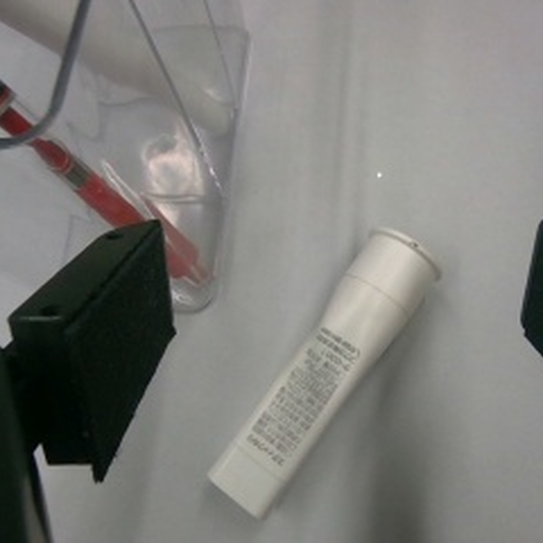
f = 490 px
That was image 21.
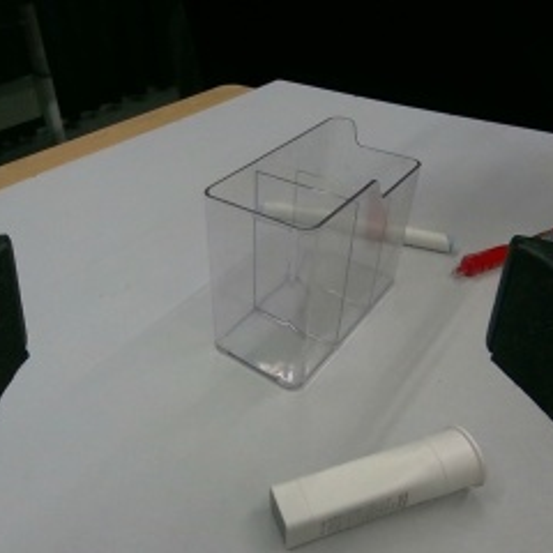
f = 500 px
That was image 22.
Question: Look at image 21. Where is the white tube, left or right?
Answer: Right.

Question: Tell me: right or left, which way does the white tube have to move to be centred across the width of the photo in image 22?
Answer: Left.

